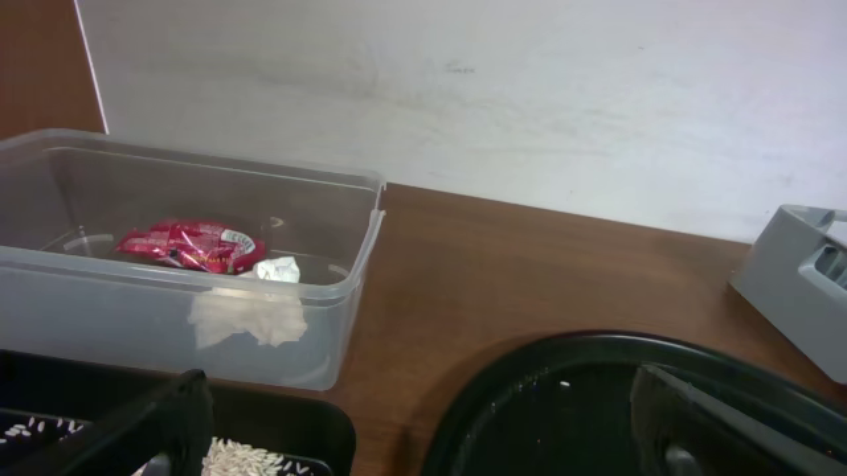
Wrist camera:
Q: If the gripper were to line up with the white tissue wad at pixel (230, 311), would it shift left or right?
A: left
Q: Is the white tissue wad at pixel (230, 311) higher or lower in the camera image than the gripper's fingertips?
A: higher
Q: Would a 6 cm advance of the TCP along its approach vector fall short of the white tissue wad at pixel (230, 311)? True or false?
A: true
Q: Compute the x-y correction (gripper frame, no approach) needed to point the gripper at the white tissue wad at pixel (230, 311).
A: left 11.1 cm; down 7.4 cm
